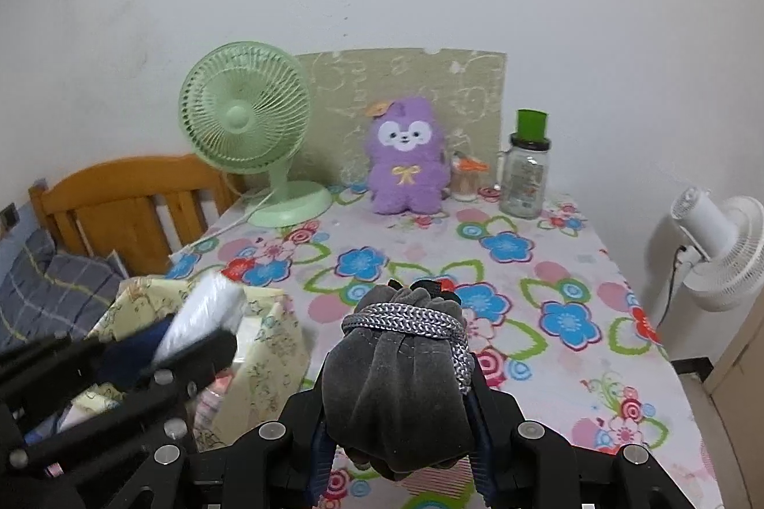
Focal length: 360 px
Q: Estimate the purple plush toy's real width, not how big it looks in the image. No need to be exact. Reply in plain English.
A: To fit around the purple plush toy, the fingers should spread 5 inches.
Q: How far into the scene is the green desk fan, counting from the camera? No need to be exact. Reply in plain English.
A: The z-distance from the camera to the green desk fan is 17 inches.
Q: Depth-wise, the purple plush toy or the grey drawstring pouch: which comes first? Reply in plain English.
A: Looking at the purple plush toy and the grey drawstring pouch, what sits nearer the lens is the grey drawstring pouch.
